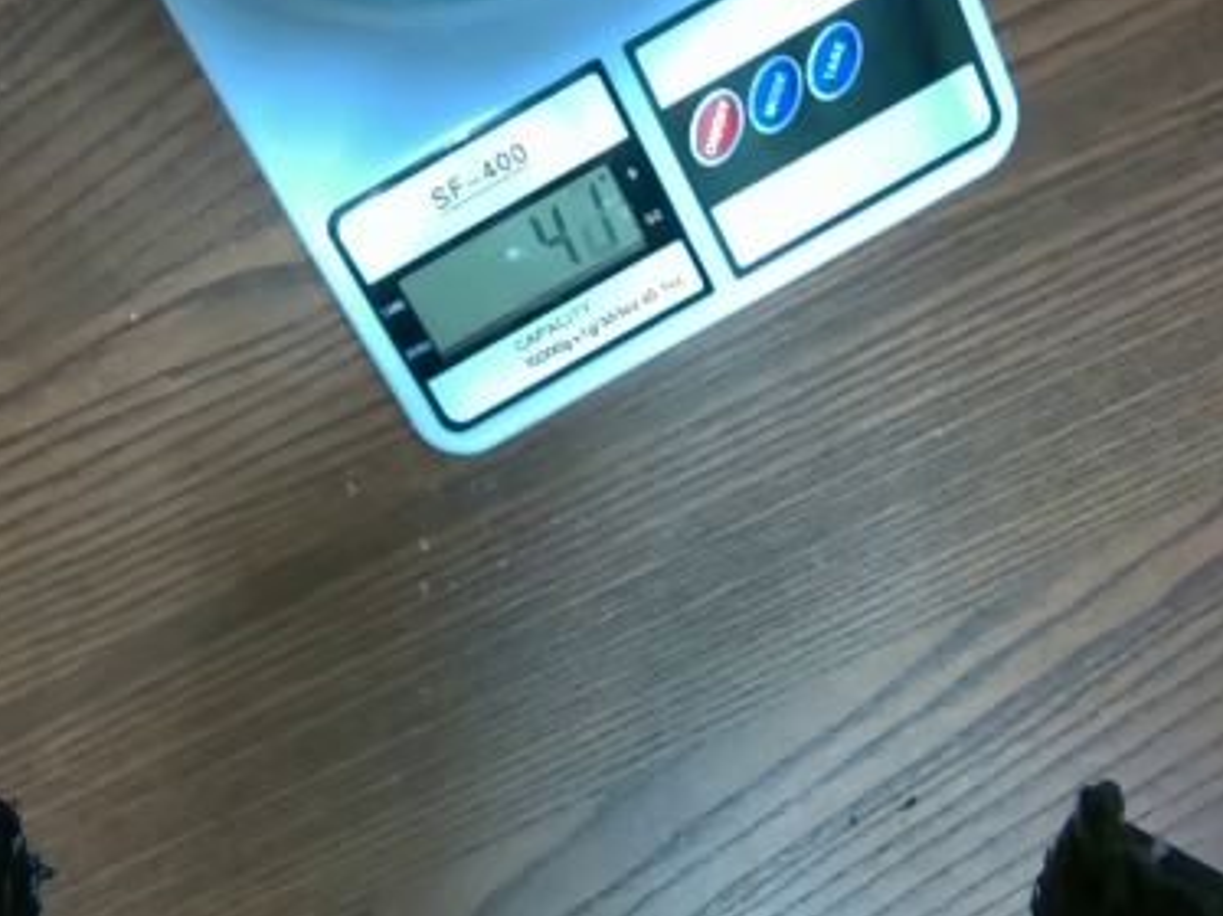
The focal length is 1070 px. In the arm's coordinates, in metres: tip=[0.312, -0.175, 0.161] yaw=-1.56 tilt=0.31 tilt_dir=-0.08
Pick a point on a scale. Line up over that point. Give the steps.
Scale: pixel (573, 155)
Where the gripper would land: (529, 523)
Gap right in the image: about 0.009 m
Gap up in the image: about 0.084 m
Image right, in the arm's axes = (cos(yaw), sin(yaw)) = (cos(-1.56), sin(-1.56)) = (0.011, -1.000)
Image up, in the arm's axes = (-sin(yaw), cos(yaw)) = (1.000, 0.011)
Move = gap right * image right + gap up * image up = 0.009 * (0.011, -1.000) + 0.084 * (1.000, 0.011) = (0.084, -0.008) m
Target = tip + move = (0.312, -0.175) + (0.084, -0.008) = (0.396, -0.183) m
Distance to move = sqrt(0.084^2 + (-0.008)^2) = 0.084 m
Lined up before the move (within 0.02 m)? 0.084 >= 0.02, so no
